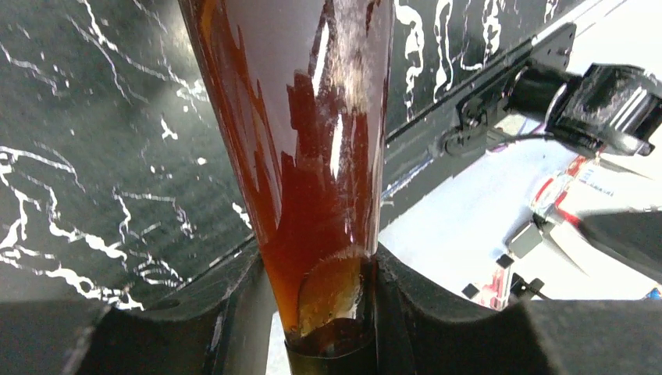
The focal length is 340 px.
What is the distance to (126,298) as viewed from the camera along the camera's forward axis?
0.29 m

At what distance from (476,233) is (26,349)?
0.67 meters

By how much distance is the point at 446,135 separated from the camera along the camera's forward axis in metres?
0.41

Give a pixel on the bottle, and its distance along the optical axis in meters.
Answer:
[313, 157], 0.089 meters

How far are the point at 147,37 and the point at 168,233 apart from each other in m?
0.15

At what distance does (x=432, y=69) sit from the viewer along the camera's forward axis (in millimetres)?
337

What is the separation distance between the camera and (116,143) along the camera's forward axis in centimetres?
22.0

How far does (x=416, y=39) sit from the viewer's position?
307 mm

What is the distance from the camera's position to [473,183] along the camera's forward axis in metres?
0.51

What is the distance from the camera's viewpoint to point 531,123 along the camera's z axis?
1.623ft

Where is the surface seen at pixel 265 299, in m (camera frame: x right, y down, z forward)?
(-0.018, 0.032, 0.100)

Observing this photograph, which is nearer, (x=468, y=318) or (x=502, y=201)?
(x=468, y=318)

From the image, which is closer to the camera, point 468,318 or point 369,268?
point 468,318

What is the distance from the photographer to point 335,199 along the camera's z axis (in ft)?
0.31

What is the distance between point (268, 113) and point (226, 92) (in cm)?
1.3

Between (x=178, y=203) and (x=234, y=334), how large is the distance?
0.22 metres

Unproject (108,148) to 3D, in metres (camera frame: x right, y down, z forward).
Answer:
(-0.142, -0.028, 0.219)

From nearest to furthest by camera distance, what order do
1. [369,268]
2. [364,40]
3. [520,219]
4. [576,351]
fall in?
1. [576,351]
2. [364,40]
3. [369,268]
4. [520,219]
